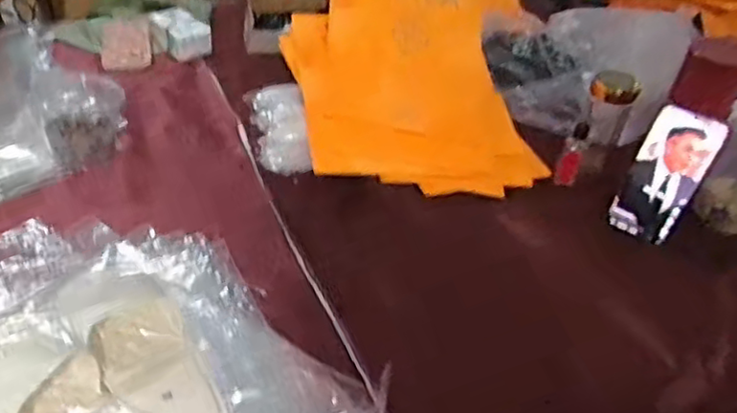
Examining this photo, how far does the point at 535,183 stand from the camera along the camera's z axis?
35.73 inches

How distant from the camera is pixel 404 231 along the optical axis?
2.917 ft

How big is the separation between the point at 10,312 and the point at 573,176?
75.2 cm

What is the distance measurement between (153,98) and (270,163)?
26.9 cm

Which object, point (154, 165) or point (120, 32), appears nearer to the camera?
point (154, 165)

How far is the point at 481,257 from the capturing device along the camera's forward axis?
0.876 metres

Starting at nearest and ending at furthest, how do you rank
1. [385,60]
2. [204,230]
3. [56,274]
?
[56,274], [204,230], [385,60]

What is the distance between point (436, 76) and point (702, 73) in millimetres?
309

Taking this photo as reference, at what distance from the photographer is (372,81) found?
94.0 cm

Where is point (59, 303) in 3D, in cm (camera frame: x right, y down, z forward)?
(-31.1, 9.8, 62.0)

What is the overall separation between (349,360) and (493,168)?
376 millimetres

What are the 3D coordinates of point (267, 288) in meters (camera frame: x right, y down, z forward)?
(-0.109, 0.087, 0.687)

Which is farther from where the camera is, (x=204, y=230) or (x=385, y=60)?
(x=385, y=60)

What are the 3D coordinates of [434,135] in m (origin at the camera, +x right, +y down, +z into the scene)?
(0.085, -0.097, 0.924)

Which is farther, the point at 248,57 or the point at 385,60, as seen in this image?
the point at 248,57

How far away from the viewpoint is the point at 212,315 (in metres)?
0.646

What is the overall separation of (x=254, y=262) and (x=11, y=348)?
10.32 inches

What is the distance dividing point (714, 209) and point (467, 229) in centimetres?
30.2

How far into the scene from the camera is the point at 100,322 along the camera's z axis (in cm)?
60.5

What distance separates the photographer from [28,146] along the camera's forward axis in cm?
81.0

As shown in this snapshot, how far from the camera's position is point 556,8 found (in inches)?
59.96

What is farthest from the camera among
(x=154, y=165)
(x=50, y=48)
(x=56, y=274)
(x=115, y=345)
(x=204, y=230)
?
(x=50, y=48)

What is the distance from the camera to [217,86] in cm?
104.0
